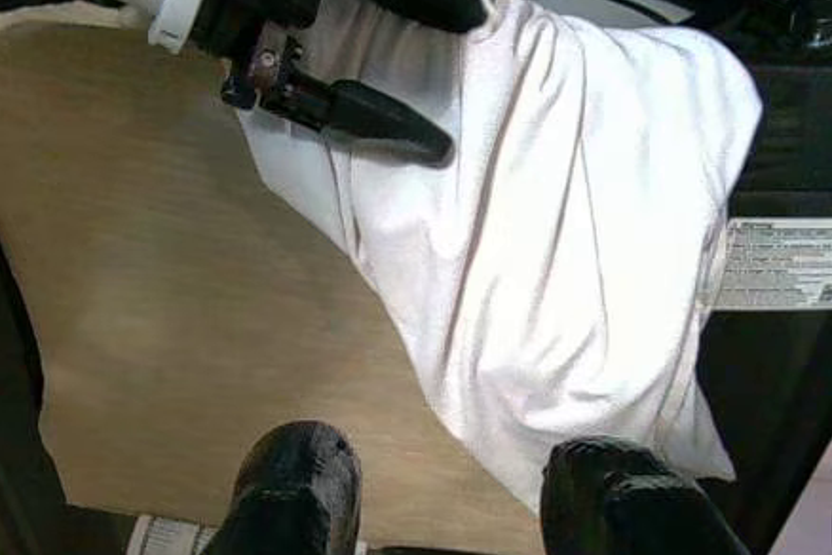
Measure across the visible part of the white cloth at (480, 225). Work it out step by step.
Physical span ≈ 16.6 cm
Edge pixels: (301, 212), (724, 243)
Apparent span = sqrt((724 - 301)^2 + (243 - 212)^2) = 424 px
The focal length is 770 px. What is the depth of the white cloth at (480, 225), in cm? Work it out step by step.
Depth = focal length * physical span / apparent span = 770 * 16.6 / 424 = 30.1 cm
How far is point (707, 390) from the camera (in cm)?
37.0
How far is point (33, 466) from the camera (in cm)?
52.2
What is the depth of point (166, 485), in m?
0.454
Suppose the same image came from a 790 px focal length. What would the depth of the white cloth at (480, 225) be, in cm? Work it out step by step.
Depth = focal length * physical span / apparent span = 790 * 16.6 / 424 = 30.9 cm
